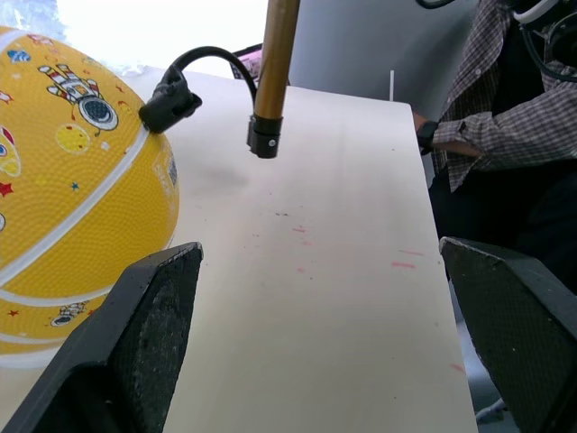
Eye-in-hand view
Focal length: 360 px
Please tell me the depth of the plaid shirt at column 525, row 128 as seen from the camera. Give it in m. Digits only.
0.646
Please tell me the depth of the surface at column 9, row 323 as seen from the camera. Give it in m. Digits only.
0.145
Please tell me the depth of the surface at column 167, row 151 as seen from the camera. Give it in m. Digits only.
0.199
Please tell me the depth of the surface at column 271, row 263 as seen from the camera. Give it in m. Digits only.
0.293
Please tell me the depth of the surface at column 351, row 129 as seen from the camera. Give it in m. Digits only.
0.570
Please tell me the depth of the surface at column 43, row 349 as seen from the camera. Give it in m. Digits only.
0.167
